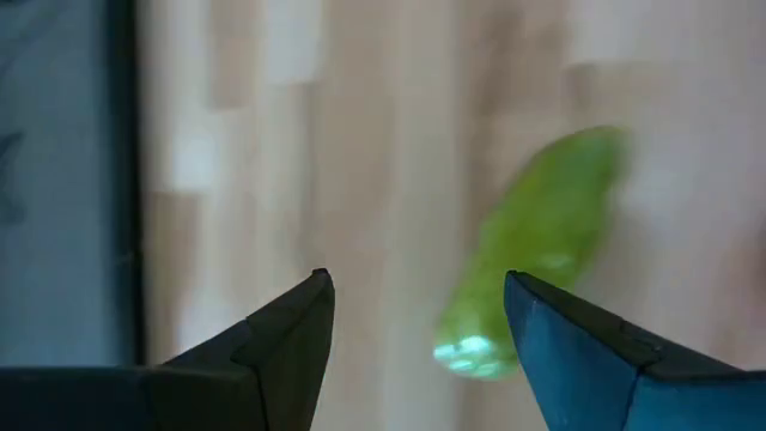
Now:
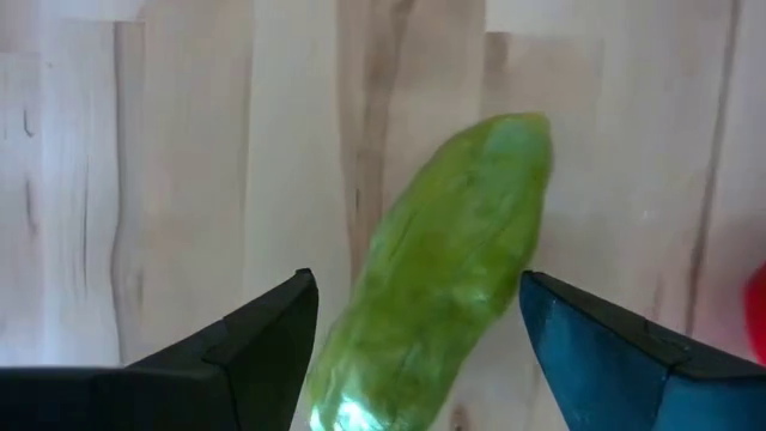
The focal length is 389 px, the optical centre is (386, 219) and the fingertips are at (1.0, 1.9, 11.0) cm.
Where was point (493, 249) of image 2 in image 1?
[573, 233]
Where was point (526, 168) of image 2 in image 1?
[597, 171]
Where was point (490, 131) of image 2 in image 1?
[572, 143]
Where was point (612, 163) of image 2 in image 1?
[684, 164]
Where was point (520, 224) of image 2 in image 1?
[589, 214]
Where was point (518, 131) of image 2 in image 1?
[596, 142]
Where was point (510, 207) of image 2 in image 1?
[582, 202]
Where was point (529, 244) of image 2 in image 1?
[598, 229]
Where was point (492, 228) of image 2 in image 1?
[567, 216]
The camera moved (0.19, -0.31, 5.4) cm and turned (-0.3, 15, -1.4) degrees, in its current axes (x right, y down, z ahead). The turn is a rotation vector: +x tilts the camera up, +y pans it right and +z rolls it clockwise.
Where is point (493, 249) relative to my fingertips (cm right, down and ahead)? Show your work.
Same point in image 1: (573, 233)
Lens distortion: small, but there's too little parallax to triangulate reliably
Depth by eye ≈ 11.7 cm
Right of the camera = (x - centre x) * depth / focal length = (493 - 386) * 11.7 / 389 = 3.2 cm
Down from the camera = (y - centre y) * depth / focal length = (249 - 219) * 11.7 / 389 = 0.9 cm
Offset = (right, down, depth) - fingertips = (3.2, 0.9, 11.7) - (1.0, 1.9, 11.0) = (2.2, -1.0, 0.7) cm
Between the fingers? maybe
